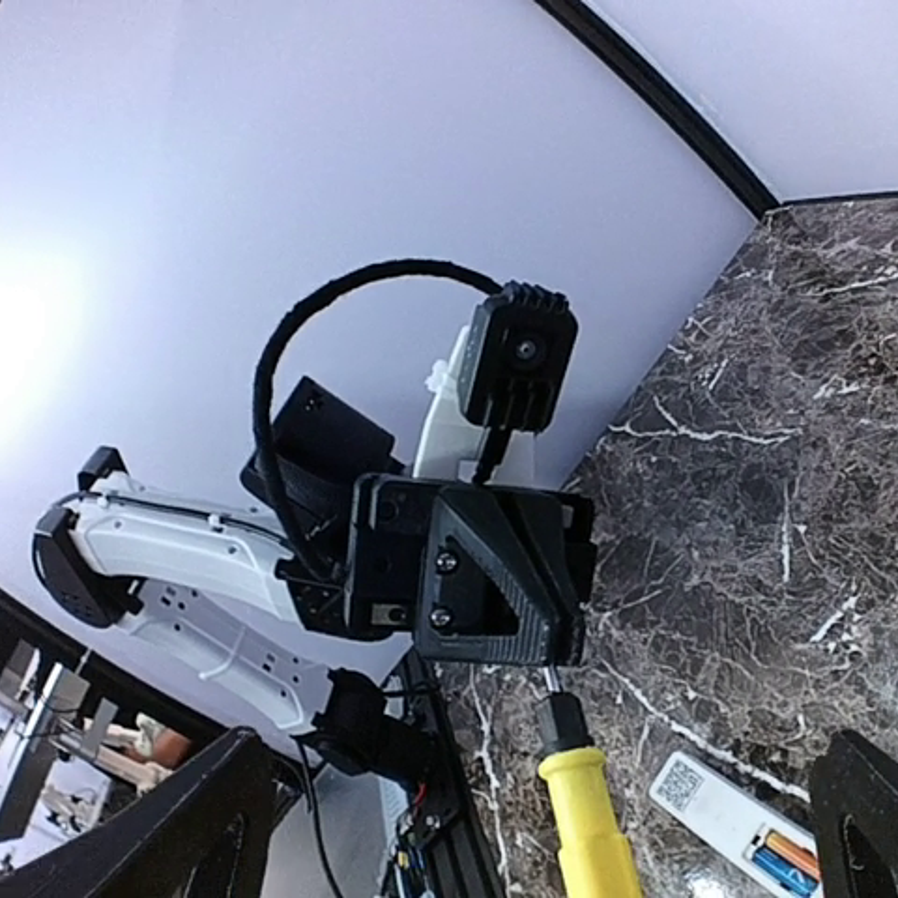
Question: Suppose scene points in front of the lens get negative z values. Which object's z is the maximum of the two, the yellow handle or the white plastic remote?
Answer: the yellow handle

Question: To put the yellow handle on the opposite side of the white plastic remote in the camera's view, should it be moved left or right?
Answer: right

Question: If the robot kept only the left half of the image, would the white plastic remote still be visible?
Answer: no

Question: Would the yellow handle mostly fit inside a crop of the image's right half?
Answer: yes

